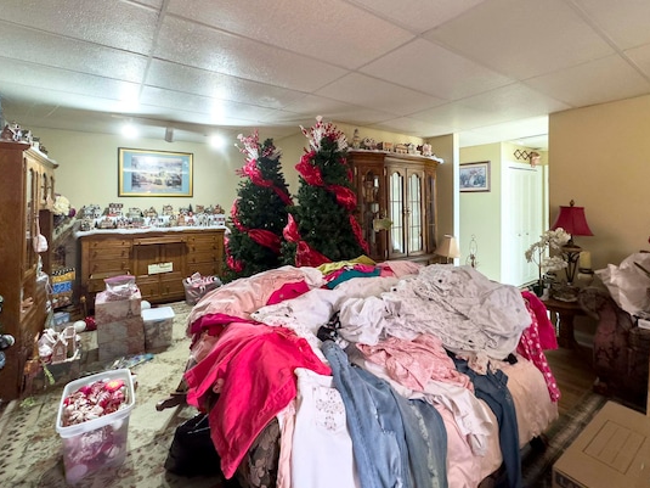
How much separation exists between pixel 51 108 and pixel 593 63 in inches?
184

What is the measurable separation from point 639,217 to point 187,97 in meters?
4.14

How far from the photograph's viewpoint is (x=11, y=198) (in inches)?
86.5

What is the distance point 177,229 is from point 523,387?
4407mm

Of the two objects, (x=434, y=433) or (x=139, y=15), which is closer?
(x=434, y=433)

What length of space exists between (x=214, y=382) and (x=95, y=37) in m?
2.04

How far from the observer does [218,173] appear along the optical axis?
211 inches

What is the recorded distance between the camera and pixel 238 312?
5.15 ft

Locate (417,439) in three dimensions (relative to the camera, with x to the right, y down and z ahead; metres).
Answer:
(0.30, 0.64, 1.04)

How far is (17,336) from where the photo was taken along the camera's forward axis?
229 centimetres

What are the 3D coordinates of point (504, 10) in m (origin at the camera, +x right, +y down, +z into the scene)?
(0.89, -1.15, 1.56)

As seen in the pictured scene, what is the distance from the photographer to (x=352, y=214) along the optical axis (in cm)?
321

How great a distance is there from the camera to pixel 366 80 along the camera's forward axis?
2.46 metres

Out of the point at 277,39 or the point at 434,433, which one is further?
the point at 277,39

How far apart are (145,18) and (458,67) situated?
1.92m

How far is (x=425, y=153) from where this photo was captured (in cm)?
392

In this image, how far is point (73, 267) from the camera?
4.24 metres

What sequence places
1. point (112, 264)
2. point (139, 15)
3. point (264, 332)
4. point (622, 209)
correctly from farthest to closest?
point (112, 264)
point (622, 209)
point (139, 15)
point (264, 332)

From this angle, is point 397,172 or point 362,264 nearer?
point 362,264

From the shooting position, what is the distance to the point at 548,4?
59.1 inches

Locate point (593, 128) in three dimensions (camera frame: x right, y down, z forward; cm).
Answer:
(253, -108, 295)

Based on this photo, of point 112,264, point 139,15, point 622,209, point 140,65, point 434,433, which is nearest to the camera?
point 434,433

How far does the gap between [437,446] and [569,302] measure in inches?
96.6
